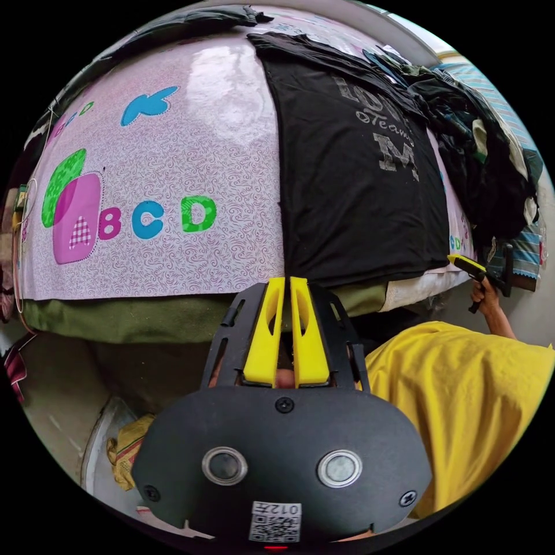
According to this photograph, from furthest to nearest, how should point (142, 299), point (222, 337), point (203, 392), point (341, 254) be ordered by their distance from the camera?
point (341, 254)
point (142, 299)
point (222, 337)
point (203, 392)

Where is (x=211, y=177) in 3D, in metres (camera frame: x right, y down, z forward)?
(-0.090, -0.138, 0.177)

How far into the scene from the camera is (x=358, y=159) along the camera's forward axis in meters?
0.224

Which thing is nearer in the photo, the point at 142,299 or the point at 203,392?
the point at 203,392

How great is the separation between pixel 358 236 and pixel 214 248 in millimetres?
223

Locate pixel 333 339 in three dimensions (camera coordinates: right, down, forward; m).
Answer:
(0.027, 0.029, 0.077)

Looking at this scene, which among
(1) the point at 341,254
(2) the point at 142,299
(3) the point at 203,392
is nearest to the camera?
(3) the point at 203,392

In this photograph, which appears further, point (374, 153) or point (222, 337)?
point (374, 153)

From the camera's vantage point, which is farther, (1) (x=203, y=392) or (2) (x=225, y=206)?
(2) (x=225, y=206)

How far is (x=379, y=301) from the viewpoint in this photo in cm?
30.2

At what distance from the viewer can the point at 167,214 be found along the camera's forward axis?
17.3 cm

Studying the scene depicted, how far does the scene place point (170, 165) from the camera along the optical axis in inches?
6.30

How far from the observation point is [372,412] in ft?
0.137

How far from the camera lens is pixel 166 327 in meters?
0.195

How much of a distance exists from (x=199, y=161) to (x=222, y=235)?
0.386 feet

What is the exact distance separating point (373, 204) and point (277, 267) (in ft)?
0.714

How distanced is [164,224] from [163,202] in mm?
31

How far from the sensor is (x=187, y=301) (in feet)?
0.645

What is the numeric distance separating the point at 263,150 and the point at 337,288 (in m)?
0.246

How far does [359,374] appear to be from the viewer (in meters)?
0.062

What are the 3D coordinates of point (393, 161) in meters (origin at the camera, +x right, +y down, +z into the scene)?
(0.251, -0.266, 0.241)

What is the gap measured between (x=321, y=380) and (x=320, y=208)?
0.746 feet

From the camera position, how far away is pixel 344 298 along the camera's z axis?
0.270m
